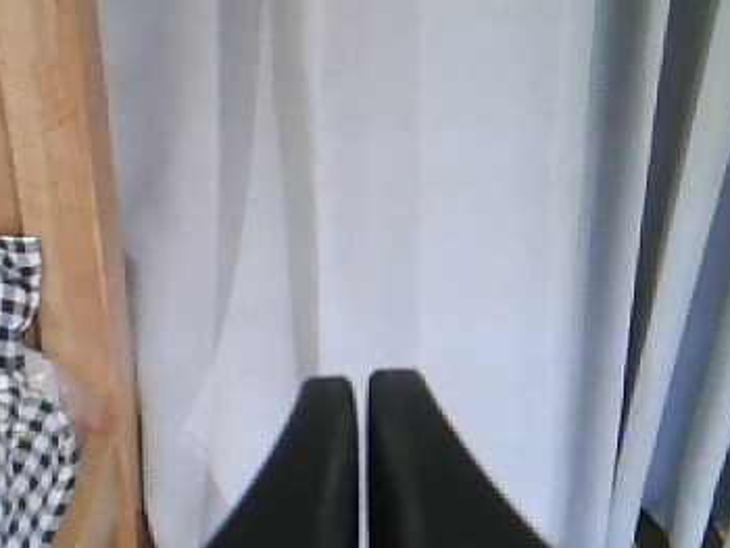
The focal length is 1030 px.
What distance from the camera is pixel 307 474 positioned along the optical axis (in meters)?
0.10

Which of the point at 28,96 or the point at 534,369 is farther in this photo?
the point at 534,369

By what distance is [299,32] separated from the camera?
79.0cm

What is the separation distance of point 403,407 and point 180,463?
0.91 meters

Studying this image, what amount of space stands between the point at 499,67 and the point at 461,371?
28.9 centimetres

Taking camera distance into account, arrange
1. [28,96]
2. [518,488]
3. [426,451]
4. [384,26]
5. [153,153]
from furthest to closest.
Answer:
[518,488]
[153,153]
[384,26]
[28,96]
[426,451]

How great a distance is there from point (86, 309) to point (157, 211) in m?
0.12

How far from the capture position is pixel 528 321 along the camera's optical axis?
94.8cm

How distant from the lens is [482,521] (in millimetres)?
88

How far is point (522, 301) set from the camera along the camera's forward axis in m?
0.94

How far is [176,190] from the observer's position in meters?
0.91

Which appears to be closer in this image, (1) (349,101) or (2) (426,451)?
(2) (426,451)

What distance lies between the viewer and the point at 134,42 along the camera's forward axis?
2.827 feet

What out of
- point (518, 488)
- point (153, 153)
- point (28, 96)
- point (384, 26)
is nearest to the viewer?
point (28, 96)

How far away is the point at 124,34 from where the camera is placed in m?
0.86

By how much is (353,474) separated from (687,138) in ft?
3.10

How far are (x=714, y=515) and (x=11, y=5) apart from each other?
3.303ft

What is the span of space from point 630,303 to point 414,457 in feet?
3.31

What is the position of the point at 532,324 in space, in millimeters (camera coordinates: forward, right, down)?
(948, 153, 45)

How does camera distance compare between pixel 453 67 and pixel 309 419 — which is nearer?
pixel 309 419

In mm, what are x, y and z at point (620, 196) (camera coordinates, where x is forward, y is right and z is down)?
(1007, 249, -75)

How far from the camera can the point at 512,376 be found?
3.184ft

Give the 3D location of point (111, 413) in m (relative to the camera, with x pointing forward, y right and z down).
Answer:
(0.907, -0.218, 0.120)
